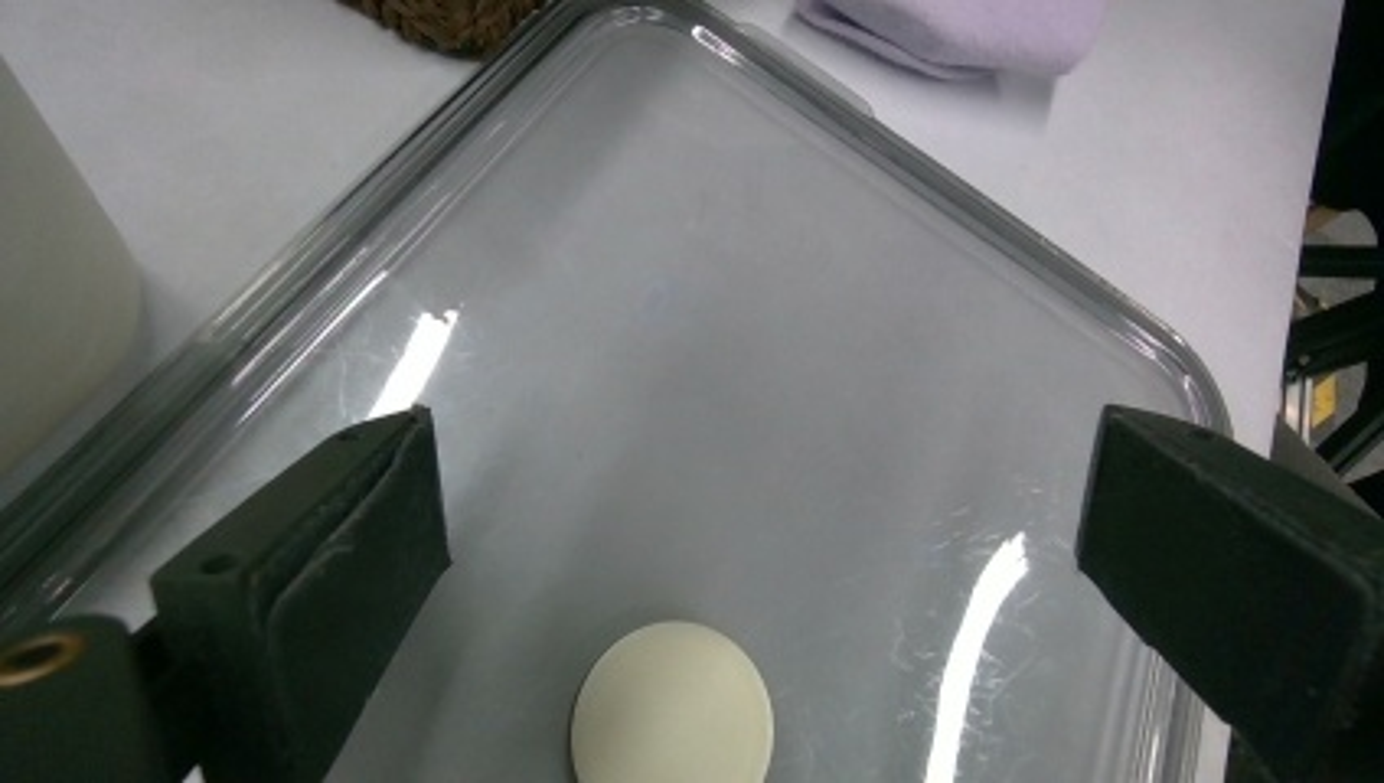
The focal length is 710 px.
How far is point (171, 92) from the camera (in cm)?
13.5
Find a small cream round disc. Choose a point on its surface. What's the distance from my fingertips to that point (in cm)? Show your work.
Where the fingertips would meet: at (753, 438), depth ≈ 11.4 cm
Small cream round disc: at (674, 712), depth ≈ 12.0 cm
Forward = object depth − fingertip depth = 12.0 − 11.4 = 0.6 cm
Right of the fingertips ≈ -1.3 cm
Down from the fingertips ≈ 4.7 cm
Straight-line distance = √(forward² + right² + down²) = √(0.6² + (-1.3)² + 4.7²) = 4.9 cm
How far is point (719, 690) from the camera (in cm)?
12.3
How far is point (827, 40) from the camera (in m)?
0.196
